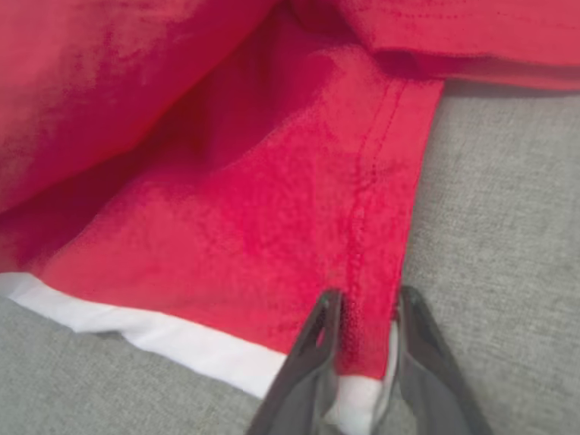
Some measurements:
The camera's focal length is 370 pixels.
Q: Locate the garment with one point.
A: (221, 190)
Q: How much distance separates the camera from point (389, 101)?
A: 113 mm.
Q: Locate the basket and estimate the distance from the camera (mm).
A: Not visible.
